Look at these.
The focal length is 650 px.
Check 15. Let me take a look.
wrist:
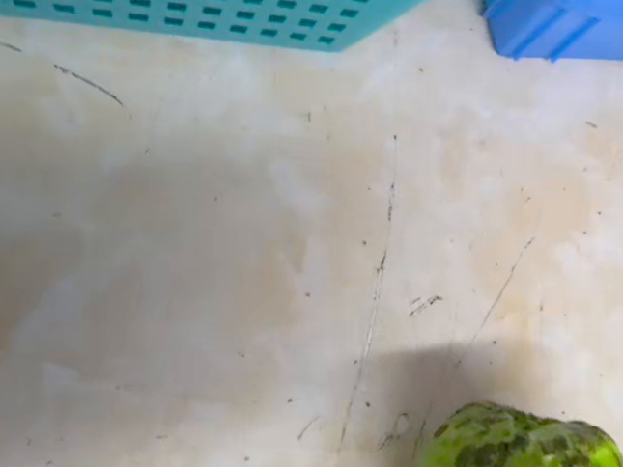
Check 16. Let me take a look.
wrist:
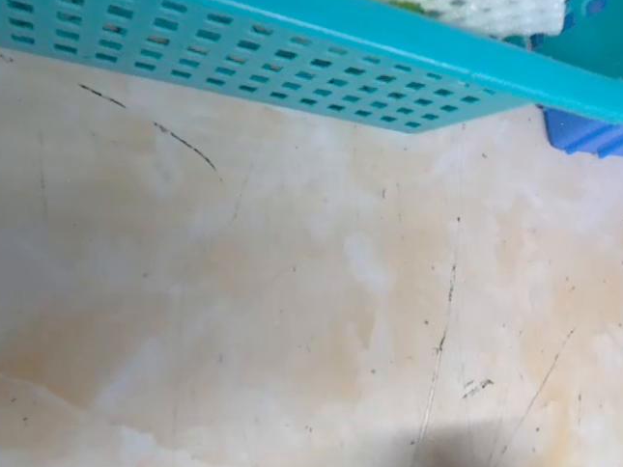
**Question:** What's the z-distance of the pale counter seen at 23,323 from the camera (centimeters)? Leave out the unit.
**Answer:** 21.0

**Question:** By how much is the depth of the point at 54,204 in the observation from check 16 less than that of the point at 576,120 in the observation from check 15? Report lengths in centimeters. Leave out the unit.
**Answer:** 7.9

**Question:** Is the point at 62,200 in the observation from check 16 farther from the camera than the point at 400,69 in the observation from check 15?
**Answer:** Nope

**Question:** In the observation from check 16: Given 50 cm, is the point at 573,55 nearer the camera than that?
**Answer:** Yep

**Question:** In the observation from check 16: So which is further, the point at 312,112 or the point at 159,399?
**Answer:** point at 312,112

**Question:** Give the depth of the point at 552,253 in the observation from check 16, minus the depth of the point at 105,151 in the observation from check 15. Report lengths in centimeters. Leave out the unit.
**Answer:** 4.6

